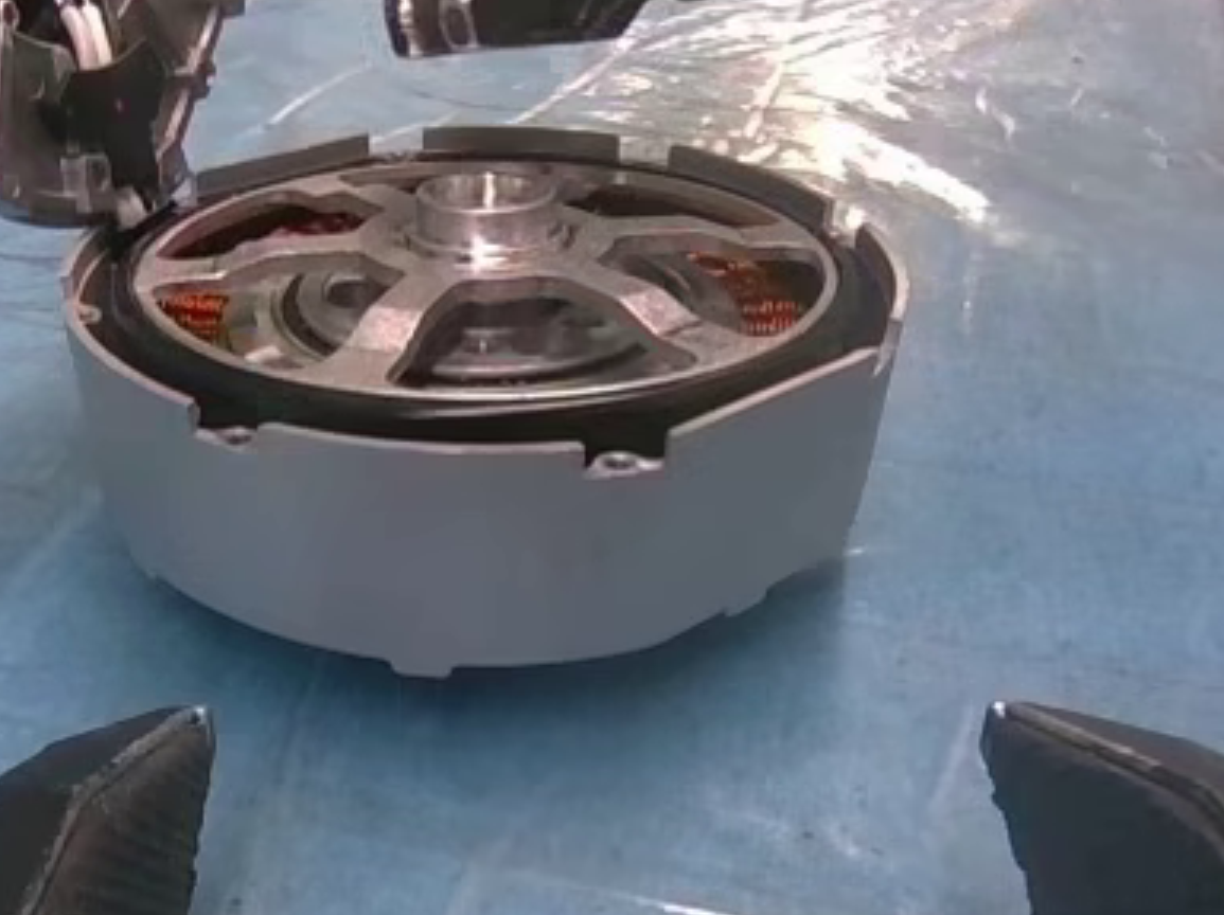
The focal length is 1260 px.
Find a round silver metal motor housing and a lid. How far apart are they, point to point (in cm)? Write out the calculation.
Round silver metal motor housing: at (656, 370), depth ≈ 12.5 cm
Lid: at (20, 20), depth ≈ 13.7 cm
Gap across the image ≈ 8.0 cm
Depth gap = 13.7 - 12.5 = 1.2 cm
Total distance = √(gap across the image² + depth gap²) = √(8.0² + 1.2²) = 8.1 cm
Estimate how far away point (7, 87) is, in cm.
13.1
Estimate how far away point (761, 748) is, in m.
0.13
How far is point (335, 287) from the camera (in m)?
0.14
